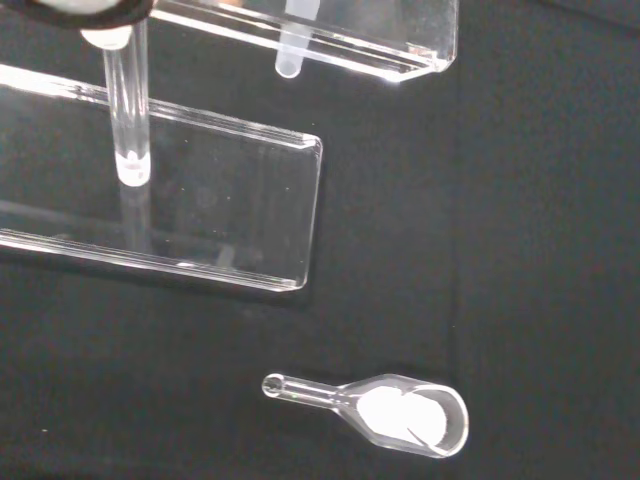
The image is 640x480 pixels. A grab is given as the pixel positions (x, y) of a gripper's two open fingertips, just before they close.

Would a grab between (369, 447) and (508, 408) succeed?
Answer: No

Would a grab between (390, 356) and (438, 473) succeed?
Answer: Yes

